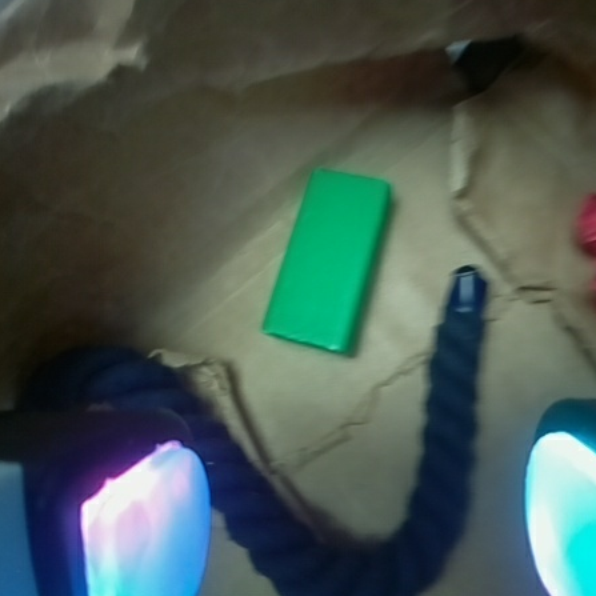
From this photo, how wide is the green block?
Something like 29 millimeters.
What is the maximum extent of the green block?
Probably 59 millimeters.
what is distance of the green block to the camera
Roughly 147 millimeters from the viewpoint.
